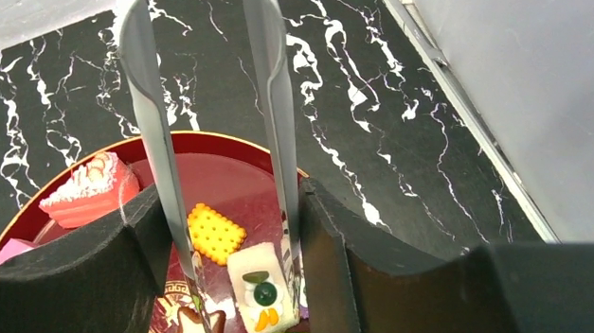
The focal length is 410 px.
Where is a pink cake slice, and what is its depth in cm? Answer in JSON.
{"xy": [93, 186], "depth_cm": 30.1}
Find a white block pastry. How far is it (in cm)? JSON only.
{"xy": [264, 289], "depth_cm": 25.5}
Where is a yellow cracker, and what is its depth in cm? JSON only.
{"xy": [215, 234], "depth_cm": 31.8}
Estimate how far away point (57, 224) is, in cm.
33.5
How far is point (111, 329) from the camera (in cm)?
7.8
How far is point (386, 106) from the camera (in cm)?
36.3
